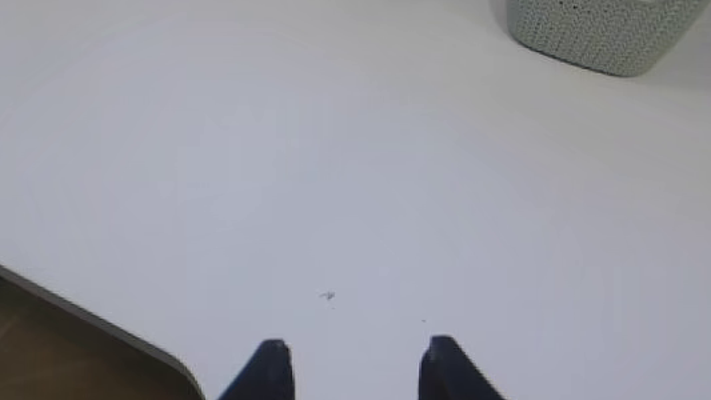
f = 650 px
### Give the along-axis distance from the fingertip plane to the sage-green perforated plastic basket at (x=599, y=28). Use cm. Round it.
40 cm more.

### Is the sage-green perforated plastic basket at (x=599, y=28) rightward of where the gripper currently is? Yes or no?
yes

